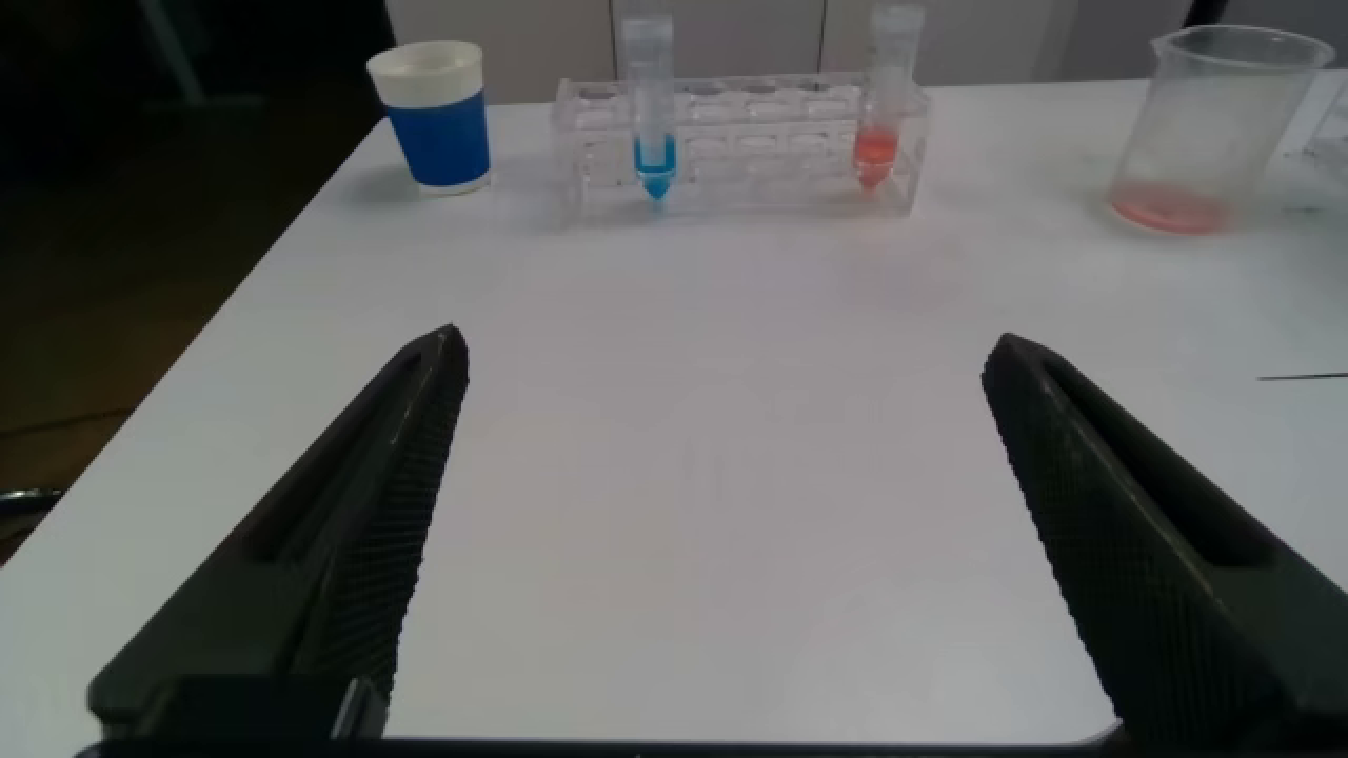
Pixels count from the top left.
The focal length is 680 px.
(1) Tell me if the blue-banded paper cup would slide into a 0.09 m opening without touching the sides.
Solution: yes
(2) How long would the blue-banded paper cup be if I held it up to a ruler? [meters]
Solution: It's 0.107 m long.
